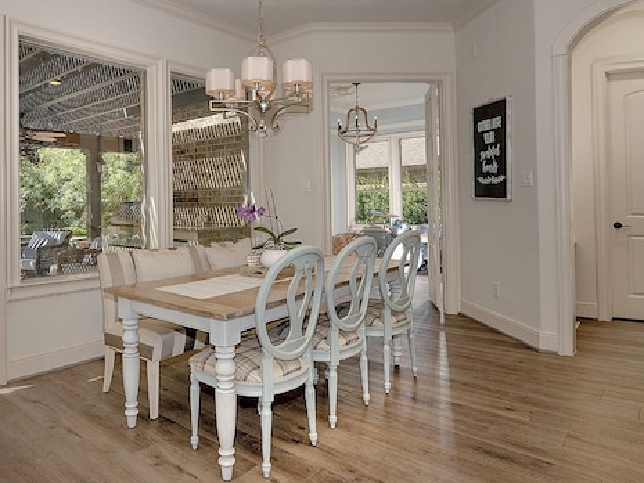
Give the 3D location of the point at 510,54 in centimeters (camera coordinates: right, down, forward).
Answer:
(143, -142, 397)

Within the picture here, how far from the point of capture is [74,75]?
352 centimetres

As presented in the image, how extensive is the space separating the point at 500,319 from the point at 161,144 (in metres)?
3.06

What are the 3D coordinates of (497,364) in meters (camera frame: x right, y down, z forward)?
(1.15, 0.81, 3.42)

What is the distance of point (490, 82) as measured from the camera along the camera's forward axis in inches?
167

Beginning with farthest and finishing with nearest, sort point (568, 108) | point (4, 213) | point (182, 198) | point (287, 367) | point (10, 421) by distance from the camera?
point (182, 198), point (568, 108), point (4, 213), point (10, 421), point (287, 367)

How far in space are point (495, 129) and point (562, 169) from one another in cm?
74

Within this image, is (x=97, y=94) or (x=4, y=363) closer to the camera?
(x=4, y=363)

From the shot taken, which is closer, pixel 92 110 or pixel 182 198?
pixel 92 110

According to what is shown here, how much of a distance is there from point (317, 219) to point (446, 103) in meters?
1.61

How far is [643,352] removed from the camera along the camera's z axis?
3.69 meters

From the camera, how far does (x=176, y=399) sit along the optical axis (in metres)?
2.81

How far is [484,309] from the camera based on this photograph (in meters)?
4.50

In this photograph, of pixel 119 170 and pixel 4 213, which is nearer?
pixel 4 213

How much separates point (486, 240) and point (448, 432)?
93.1 inches

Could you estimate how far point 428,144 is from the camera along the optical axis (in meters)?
5.27

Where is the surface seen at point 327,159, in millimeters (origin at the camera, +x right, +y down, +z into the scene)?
(46, -753, 4724)

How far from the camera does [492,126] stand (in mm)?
4216

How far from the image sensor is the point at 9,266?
3065 millimetres

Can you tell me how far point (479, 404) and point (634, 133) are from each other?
3100 mm

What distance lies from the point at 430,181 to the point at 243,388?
3.72m

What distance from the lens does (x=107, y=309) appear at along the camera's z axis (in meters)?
2.86

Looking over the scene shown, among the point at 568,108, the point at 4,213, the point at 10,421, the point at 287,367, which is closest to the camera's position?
the point at 287,367
